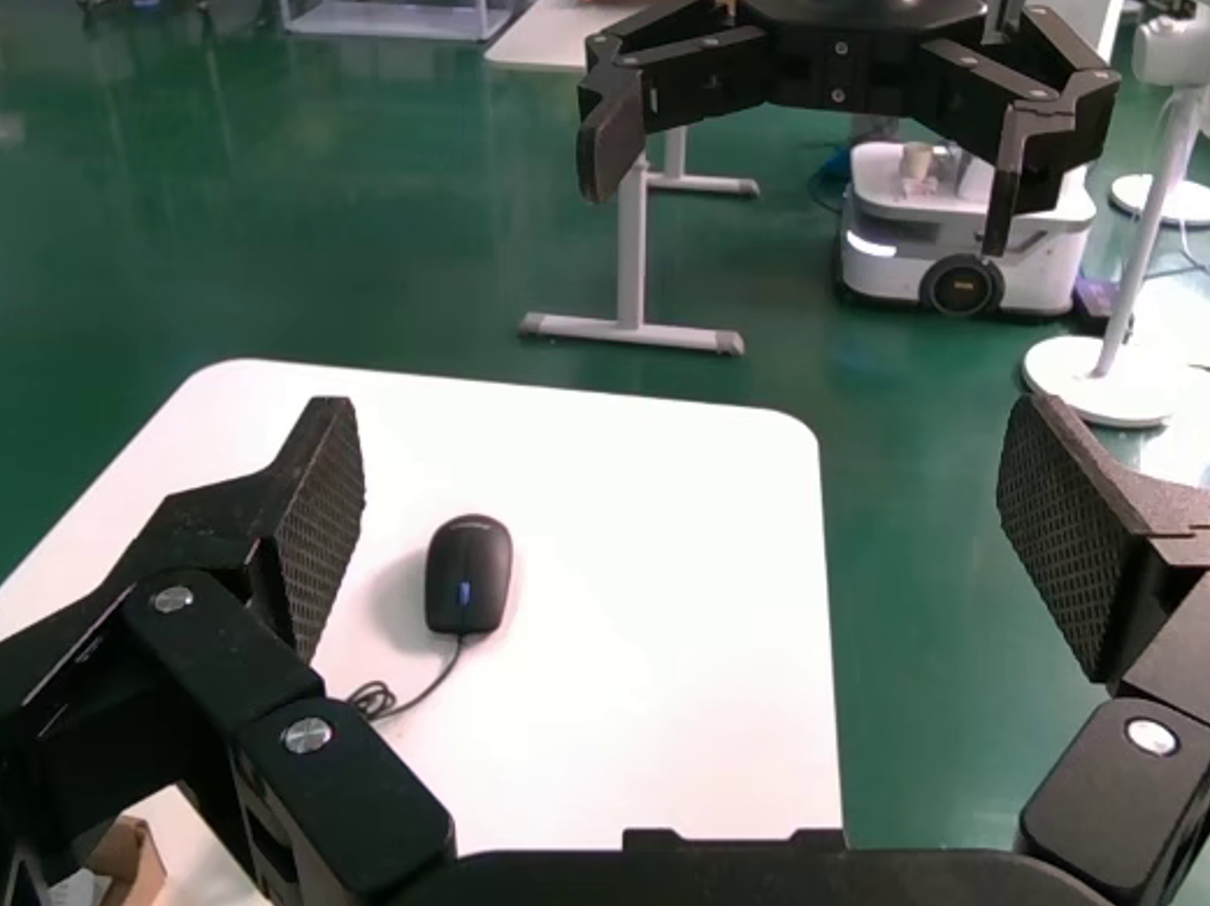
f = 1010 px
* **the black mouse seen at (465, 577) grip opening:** 5.9 centimeters
